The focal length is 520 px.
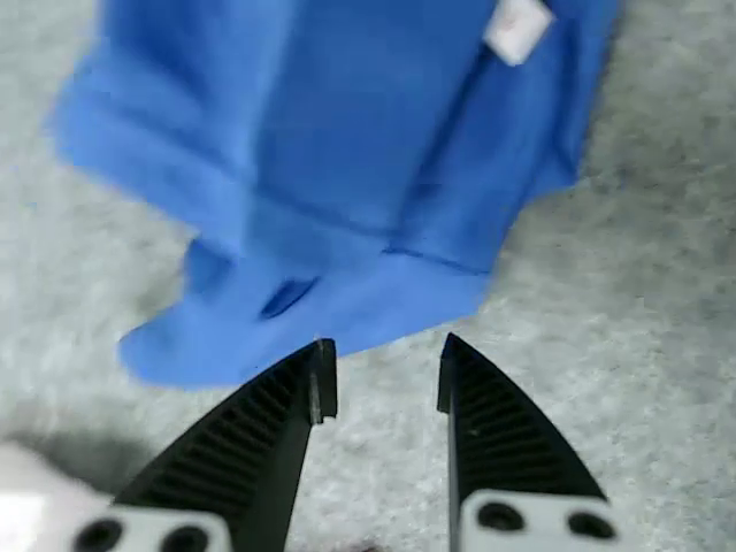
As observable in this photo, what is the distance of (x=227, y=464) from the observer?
3.49 inches

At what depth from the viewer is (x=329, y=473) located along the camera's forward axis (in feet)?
0.71

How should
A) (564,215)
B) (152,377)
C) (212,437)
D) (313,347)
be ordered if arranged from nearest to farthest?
(212,437) → (313,347) → (564,215) → (152,377)

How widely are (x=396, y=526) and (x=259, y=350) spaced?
0.308 feet

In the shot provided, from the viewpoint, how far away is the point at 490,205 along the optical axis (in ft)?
0.56

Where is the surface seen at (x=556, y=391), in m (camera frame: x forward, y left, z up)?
(0.188, -0.073, -0.044)

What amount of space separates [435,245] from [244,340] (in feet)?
0.28

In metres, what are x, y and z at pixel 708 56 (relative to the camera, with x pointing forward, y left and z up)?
(0.149, -0.101, 0.061)

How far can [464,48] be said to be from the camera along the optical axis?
0.16 meters

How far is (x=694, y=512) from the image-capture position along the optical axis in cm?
19.3

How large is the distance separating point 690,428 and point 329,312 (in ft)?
0.44

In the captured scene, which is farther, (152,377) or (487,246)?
(152,377)

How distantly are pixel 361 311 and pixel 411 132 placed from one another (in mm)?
67

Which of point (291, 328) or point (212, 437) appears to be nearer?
point (212, 437)

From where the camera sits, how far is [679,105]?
6.06 inches

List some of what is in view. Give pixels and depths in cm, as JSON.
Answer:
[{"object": "blue shirt", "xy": [344, 173], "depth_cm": 17.5}]

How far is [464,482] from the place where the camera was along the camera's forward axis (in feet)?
0.27

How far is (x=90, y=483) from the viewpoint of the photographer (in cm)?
26.8
